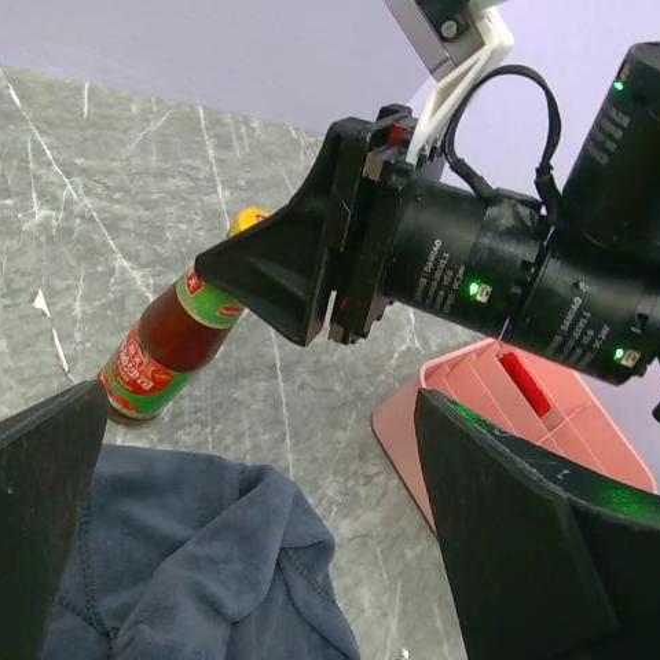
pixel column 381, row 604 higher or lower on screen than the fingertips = lower
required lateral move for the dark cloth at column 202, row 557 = left
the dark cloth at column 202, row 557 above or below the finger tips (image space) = below
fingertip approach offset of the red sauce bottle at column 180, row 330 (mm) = 118
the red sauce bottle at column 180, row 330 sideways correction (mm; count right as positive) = -54
